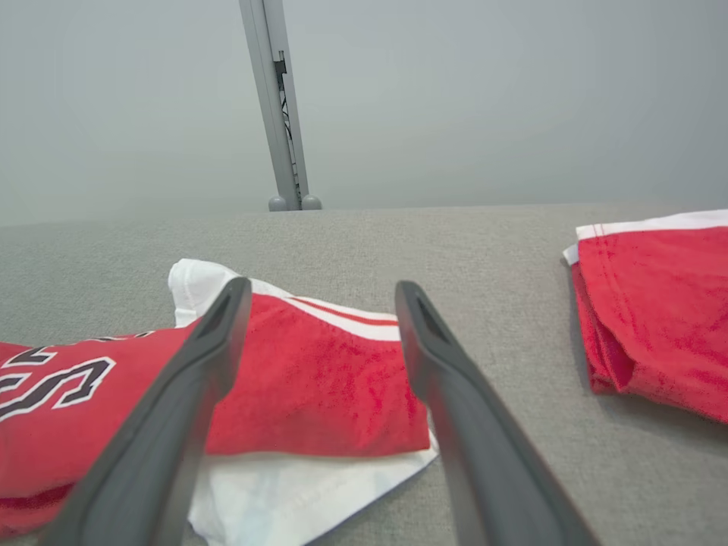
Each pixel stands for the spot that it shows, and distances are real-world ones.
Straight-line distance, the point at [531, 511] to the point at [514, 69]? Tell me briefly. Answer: Roughly 64.3 cm in a straight line.
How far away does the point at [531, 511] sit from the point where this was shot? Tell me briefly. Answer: About 5.8 cm from the camera.
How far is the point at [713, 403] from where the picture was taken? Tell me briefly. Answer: Around 17.8 cm.
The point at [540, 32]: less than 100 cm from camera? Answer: Yes
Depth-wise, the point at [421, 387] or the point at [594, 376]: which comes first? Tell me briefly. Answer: Looks like the point at [421, 387].
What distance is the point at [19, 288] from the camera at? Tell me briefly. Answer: The point at [19, 288] sits about 31.8 cm away.
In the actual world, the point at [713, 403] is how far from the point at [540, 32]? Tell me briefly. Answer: Roughly 54.4 cm in a straight line.
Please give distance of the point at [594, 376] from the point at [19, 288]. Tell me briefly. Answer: Just about 46.9 cm.
